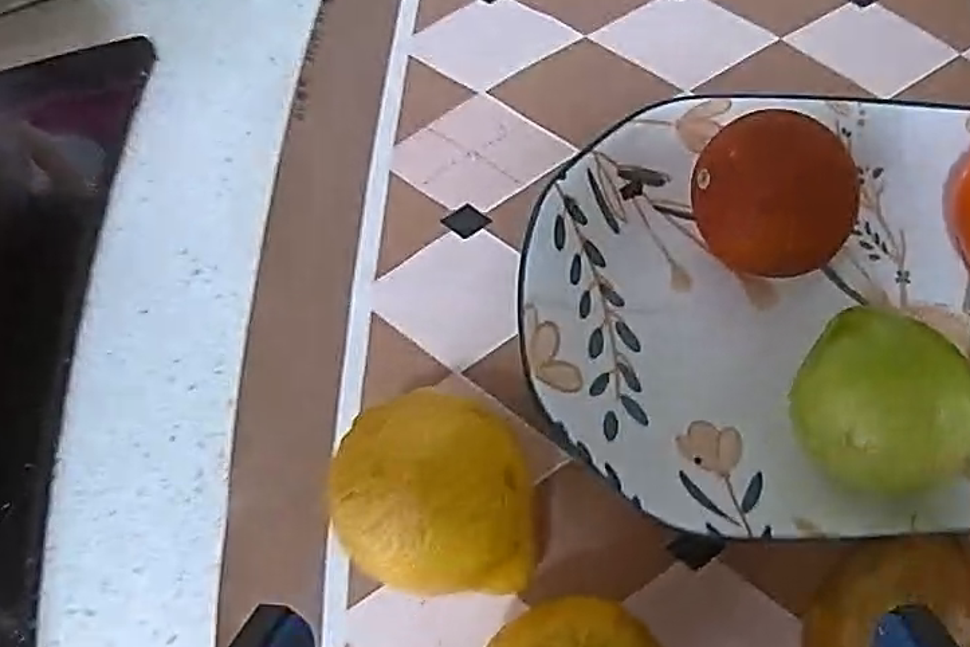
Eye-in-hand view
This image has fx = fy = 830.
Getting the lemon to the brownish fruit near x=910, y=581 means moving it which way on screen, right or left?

right

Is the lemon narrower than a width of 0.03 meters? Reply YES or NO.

NO

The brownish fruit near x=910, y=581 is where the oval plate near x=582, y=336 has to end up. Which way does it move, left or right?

right

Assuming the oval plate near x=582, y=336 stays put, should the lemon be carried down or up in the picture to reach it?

up

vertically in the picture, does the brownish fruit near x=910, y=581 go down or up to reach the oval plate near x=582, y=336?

up

